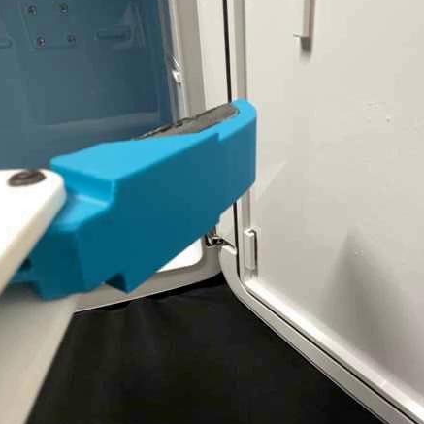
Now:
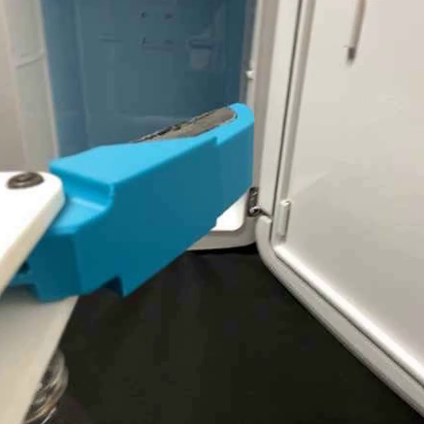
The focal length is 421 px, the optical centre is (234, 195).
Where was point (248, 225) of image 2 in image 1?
[210, 256]
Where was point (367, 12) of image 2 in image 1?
out of view
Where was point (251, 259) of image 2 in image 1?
[221, 295]
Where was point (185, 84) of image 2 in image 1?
[104, 86]
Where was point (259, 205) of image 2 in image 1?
[219, 234]
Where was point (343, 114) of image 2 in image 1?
[308, 124]
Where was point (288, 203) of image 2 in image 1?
[253, 232]
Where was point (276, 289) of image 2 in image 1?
[256, 331]
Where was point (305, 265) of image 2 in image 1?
[286, 303]
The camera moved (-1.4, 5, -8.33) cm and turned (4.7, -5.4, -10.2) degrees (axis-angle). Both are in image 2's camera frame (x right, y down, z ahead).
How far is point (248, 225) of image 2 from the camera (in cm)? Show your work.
Same point in image 1: (210, 256)
Lens distortion: small
Without the rotation = (210, 256) rotated by (-4.7, 5.4, 10.2) degrees = (236, 290)
Parallax in y = 290 - 225 = 65 px
Pixels from centre = 290 - 195 = 95 px
Depth = (focal length × move down - pixels from centre × move ahead) / parallax = (421 × 5 - 95 × (-8.33)) / 65 = (2105 - (-791.35)) / 65 = 2896.35 / 65 = 44.6 cm
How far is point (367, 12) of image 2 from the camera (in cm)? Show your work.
Same point in image 1: out of view, so can't triangulate
Depth ≈ 28.2 cm
